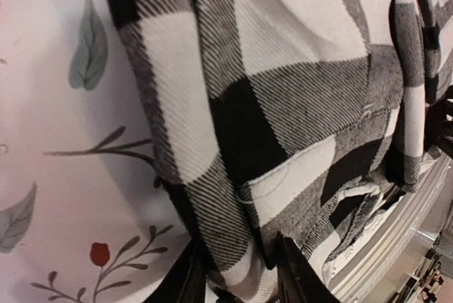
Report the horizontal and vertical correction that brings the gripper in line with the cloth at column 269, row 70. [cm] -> right: 0.8 cm, up: 6.7 cm
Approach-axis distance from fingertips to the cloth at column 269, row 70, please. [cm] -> 1.0 cm
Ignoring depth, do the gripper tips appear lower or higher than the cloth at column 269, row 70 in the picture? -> lower
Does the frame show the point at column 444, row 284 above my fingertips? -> no
